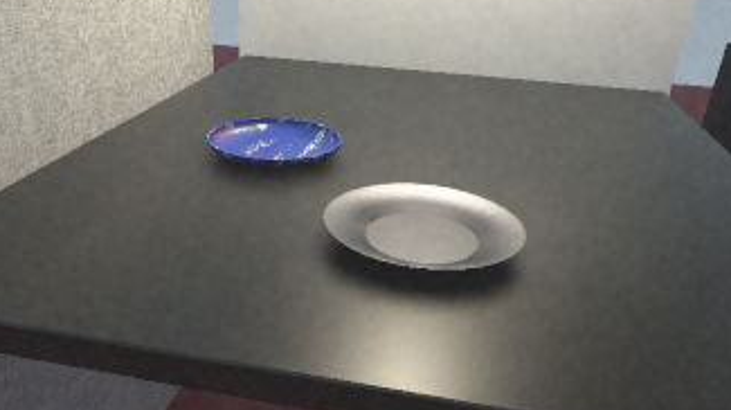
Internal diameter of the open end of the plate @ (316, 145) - 16.1 cm
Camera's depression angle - 23°
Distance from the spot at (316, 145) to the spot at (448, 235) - 28.2 cm
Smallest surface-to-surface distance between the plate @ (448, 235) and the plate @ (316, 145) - 10.5 cm
